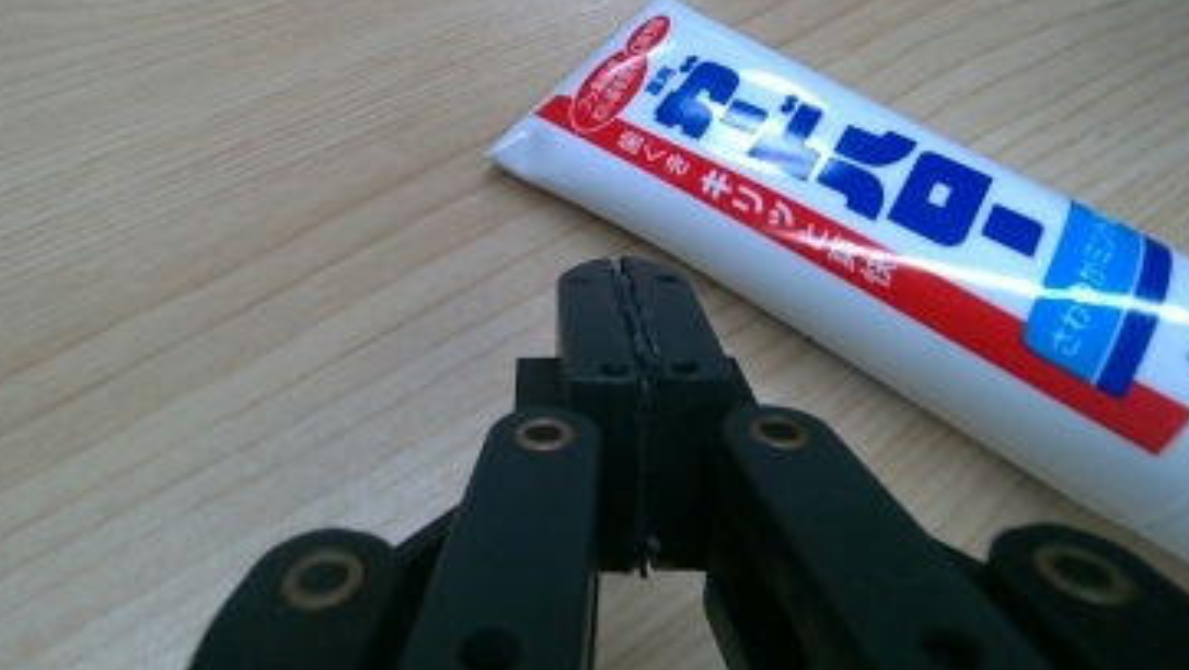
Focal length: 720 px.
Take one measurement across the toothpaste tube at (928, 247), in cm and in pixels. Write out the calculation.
Actual size ≈ 4.0 cm
Opposite edges: (864, 366), (978, 155)
Size in pixels = sqrt((978 - 864)^2 + (366 - 155)^2) = 240 px
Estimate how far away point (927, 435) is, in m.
0.13
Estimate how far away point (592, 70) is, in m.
0.15
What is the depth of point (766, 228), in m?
0.12
